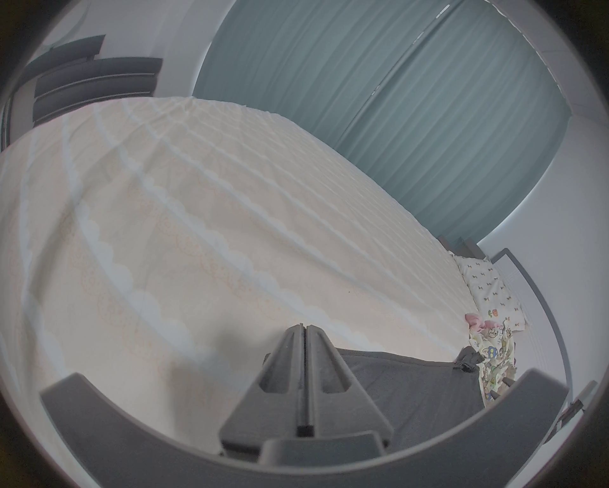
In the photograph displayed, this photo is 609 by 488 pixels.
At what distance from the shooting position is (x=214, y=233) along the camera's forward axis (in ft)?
0.471

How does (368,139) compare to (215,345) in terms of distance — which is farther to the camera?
(368,139)

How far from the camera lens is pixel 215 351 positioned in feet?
0.287

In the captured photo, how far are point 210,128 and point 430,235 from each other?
1.296 m

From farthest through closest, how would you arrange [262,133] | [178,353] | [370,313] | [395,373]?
[262,133] → [370,313] → [395,373] → [178,353]

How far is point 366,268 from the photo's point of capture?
0.243 meters

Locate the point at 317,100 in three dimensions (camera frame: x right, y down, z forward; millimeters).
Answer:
(111, -1121, 1038)

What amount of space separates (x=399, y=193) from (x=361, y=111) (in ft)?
2.371

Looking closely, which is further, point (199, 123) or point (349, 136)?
point (349, 136)

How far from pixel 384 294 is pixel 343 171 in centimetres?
53.9

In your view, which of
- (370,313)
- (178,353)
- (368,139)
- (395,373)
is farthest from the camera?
(368,139)

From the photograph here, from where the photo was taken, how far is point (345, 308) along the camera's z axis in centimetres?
17.0

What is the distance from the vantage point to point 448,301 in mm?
397

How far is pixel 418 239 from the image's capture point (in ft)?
2.036

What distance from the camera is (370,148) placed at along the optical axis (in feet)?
3.717

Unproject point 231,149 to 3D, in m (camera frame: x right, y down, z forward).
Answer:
(-0.137, -0.178, 0.269)

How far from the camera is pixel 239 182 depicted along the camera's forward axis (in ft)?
0.706

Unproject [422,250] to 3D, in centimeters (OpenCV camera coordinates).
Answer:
(45.9, 2.4, 55.1)

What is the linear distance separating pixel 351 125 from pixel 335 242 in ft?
4.163

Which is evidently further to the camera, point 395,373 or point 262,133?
point 262,133

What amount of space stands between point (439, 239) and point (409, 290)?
1551 mm

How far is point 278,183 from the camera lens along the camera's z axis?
26.8 centimetres

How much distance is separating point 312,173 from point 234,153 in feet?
0.662
